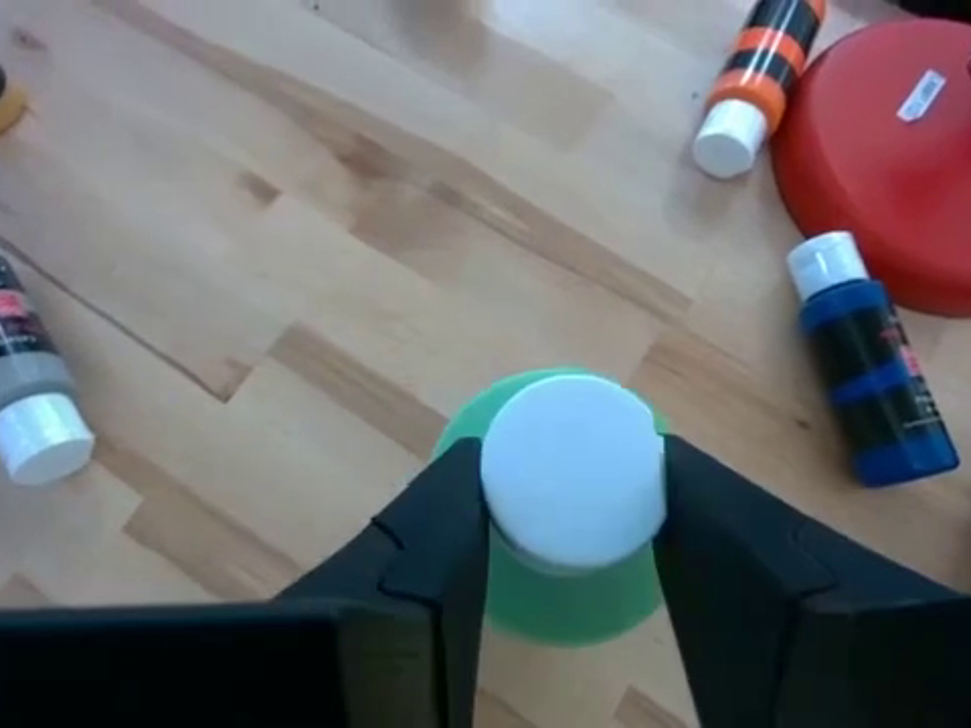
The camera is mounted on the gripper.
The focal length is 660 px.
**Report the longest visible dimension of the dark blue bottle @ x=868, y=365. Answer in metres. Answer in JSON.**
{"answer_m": 0.10}

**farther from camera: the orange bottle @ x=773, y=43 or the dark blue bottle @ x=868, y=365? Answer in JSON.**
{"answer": "orange bottle"}

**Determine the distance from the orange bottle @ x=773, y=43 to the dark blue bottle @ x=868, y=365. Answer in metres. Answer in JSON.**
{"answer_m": 0.15}

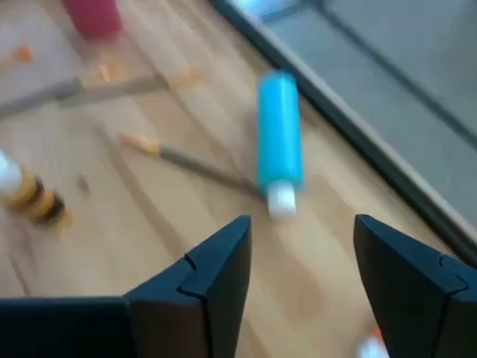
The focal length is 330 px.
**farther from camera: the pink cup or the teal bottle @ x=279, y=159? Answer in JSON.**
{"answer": "pink cup"}

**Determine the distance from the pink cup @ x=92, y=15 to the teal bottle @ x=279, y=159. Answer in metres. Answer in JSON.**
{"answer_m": 0.32}

